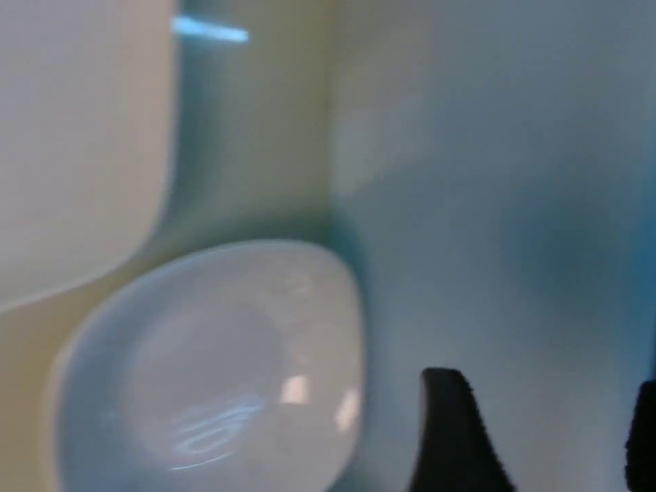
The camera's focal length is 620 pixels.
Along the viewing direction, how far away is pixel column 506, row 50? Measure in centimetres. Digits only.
15.3
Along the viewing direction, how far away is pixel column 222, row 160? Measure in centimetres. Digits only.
24.6
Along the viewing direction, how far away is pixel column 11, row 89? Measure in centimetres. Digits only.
20.8
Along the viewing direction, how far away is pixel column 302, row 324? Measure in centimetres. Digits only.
27.0
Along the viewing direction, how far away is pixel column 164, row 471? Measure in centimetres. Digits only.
25.6
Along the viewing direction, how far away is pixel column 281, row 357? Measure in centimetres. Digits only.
27.3
